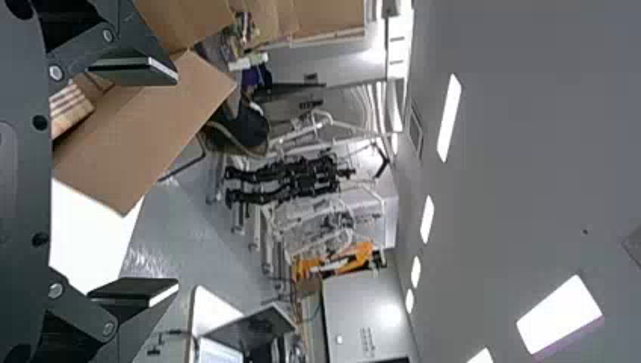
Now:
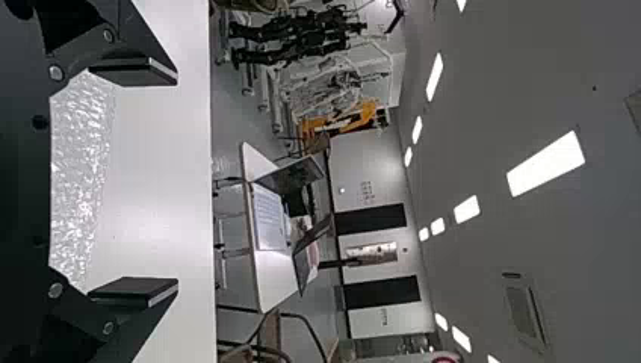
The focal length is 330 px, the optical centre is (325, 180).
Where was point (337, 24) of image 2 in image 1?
[328, 170]
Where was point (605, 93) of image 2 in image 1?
[598, 235]
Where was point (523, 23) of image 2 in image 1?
[502, 170]
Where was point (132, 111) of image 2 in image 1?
out of view
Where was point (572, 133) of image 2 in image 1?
[576, 279]
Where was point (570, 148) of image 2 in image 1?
[580, 297]
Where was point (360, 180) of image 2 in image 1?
[359, 328]
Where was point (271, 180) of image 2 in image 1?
[229, 334]
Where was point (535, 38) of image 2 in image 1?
[516, 183]
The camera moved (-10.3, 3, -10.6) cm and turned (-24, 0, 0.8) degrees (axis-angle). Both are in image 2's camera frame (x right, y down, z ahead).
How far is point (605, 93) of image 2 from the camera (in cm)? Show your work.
Same point in image 1: (598, 235)
Lens distortion: small
Corrected for the turn = (598, 235) rotated by (24, 0, -0.8) degrees = (604, 90)
Shift in y = 90 - 93 = -3 px, too small to triangulate
Depth by eye ≈ 211.0 cm
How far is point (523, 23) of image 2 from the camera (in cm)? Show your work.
Same point in image 1: (502, 170)
Lens distortion: small
Corrected for the turn = (502, 170) rotated by (24, 0, -0.8) degrees = (521, 18)
Shift in y = 18 - 23 = -5 px, too small to triangulate
Depth by eye ≈ 288.1 cm
